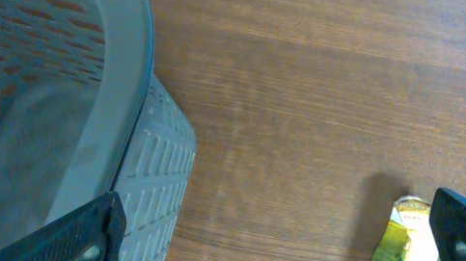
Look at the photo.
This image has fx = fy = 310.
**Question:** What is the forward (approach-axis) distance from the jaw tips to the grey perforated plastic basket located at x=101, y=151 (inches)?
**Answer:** 1.1 in along the approach axis.

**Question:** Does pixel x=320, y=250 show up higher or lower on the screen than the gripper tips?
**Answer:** Pixel x=320, y=250 is lower in the 2D image.

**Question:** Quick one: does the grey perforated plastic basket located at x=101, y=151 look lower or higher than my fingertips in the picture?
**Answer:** In the picture, the grey perforated plastic basket located at x=101, y=151 appears higher than the fingertips.

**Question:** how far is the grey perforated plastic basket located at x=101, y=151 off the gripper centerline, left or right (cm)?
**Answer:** Just about 6.8 cm left.

